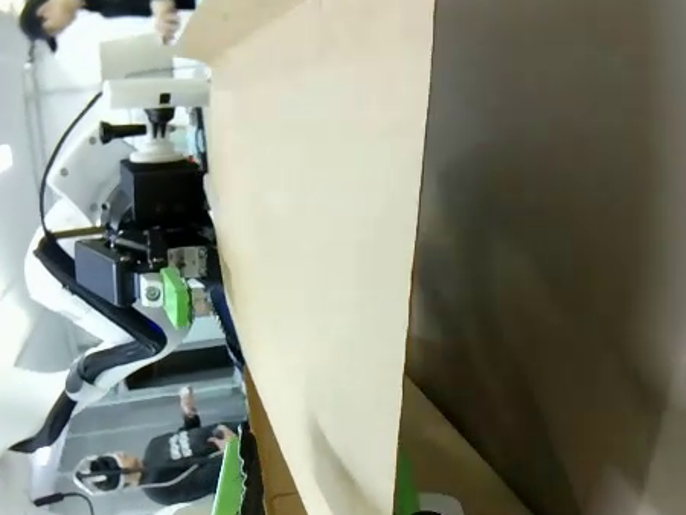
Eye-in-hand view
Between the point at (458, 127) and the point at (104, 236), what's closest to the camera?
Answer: point at (458, 127)
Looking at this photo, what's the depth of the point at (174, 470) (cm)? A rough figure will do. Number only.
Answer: 240
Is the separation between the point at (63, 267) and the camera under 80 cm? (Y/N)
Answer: Y
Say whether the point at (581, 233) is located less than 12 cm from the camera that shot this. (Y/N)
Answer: N
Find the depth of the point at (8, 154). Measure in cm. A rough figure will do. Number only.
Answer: 424
